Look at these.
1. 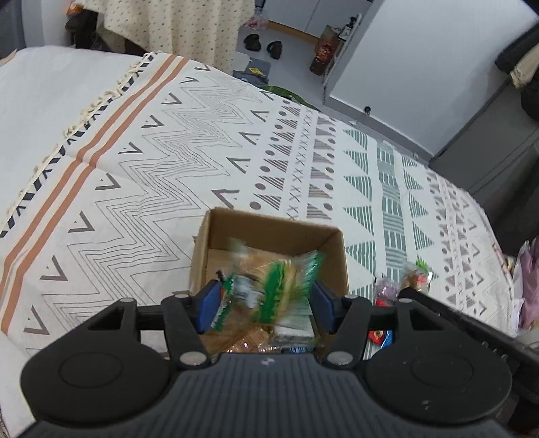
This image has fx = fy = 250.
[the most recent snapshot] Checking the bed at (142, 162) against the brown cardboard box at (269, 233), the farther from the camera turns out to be the bed.
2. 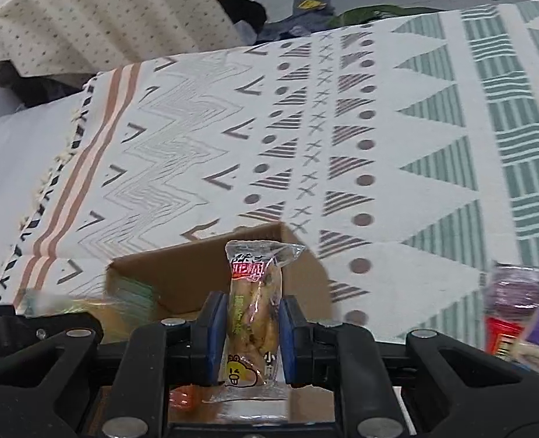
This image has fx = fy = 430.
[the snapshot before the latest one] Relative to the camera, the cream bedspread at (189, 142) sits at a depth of 0.424 metres.
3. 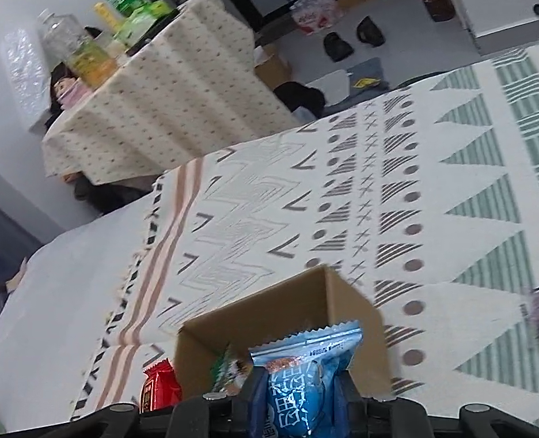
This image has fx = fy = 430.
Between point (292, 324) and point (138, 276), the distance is 0.447 metres.
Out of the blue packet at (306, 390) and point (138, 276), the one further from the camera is point (138, 276).
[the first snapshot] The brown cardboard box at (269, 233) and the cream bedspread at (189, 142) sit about 0.253 metres from each other.
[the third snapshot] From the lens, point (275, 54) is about 2.055 metres away.
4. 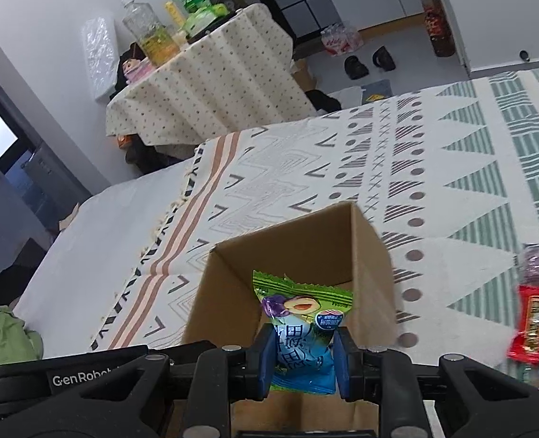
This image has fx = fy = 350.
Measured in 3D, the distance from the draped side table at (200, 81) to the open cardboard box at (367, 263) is 0.750 metres.
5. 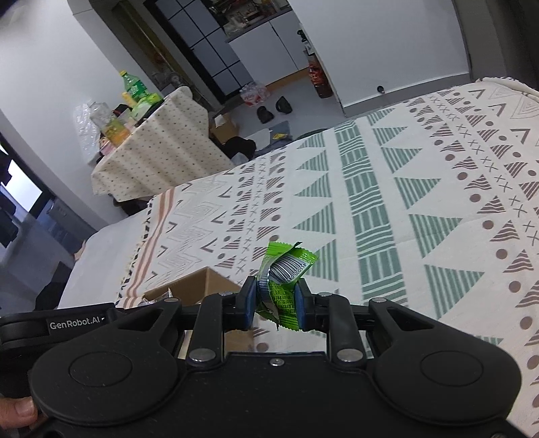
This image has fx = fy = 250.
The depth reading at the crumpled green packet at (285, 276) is 0.133 metres.
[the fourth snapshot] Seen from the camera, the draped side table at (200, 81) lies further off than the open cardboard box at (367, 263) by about 0.598 metres.
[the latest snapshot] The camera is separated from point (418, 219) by 0.304 metres.
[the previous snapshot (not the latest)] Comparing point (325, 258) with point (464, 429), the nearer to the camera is point (464, 429).
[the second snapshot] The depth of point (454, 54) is 0.467 metres.
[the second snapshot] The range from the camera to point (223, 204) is 0.466 metres.
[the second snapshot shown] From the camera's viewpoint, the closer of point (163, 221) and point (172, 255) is point (172, 255).
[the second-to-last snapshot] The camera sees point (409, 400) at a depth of 0.063 metres.
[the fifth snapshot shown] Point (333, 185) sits 0.440 metres from the camera.
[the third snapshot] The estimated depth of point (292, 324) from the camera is 0.335 metres.
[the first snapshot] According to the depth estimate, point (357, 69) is 1.199 metres from the camera.
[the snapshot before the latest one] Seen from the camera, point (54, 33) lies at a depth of 1.360 metres.
